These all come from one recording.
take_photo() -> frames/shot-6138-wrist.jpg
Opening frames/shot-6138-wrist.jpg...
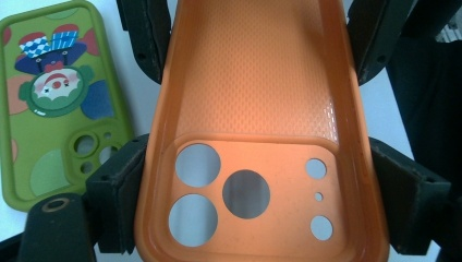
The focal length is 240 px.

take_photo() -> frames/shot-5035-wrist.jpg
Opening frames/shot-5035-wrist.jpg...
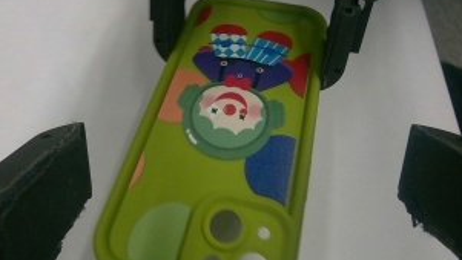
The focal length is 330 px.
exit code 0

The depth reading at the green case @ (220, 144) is 14.0 cm.
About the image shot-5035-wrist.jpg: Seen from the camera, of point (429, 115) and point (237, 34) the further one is point (429, 115).
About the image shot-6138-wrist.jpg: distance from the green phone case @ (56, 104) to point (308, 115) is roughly 16.0 cm
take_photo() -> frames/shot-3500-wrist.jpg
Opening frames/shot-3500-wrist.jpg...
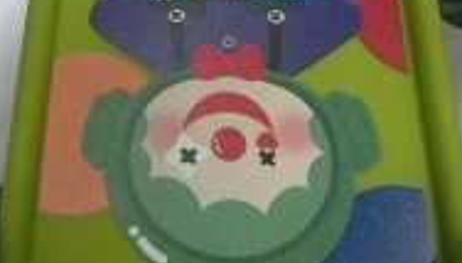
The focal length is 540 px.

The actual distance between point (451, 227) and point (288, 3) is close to 4.3 cm.
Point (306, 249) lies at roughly 7.5 cm from the camera.
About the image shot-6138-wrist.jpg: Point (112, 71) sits 16.6 cm from the camera.
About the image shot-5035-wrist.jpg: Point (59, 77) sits 22.4 cm from the camera.
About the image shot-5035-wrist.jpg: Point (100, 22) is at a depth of 24.9 cm.
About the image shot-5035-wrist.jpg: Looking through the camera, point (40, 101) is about 21.5 cm away.
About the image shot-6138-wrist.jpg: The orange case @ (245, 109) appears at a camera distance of 8.7 cm.
